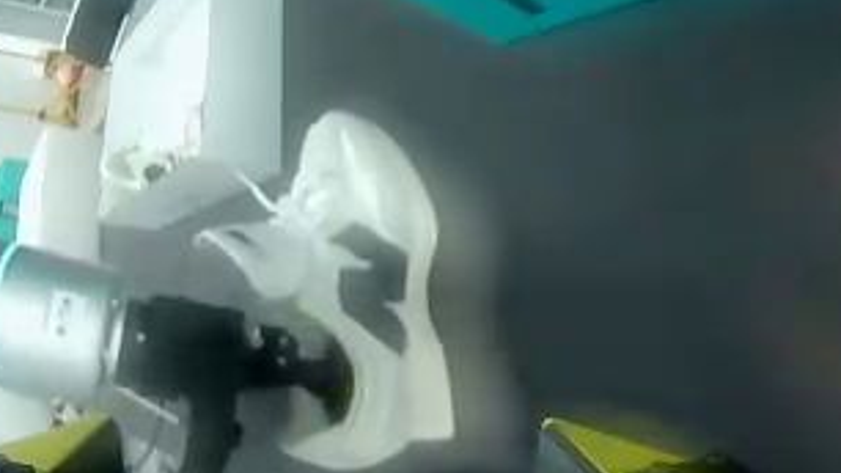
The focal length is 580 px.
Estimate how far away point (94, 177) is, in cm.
123.9
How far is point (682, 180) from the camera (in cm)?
29.4
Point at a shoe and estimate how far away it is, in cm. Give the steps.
Pixel: (344, 240)
Edge pixels: (296, 174), (407, 444)
Span in pixels = sqrt((407 - 296)^2 + (444 - 174)^2) = 292 px
True span ≈ 22.6 cm
Distance = focal length * true span / span in pixels = 580 * 22.6 / 292 = 44.9 cm
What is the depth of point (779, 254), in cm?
24.3
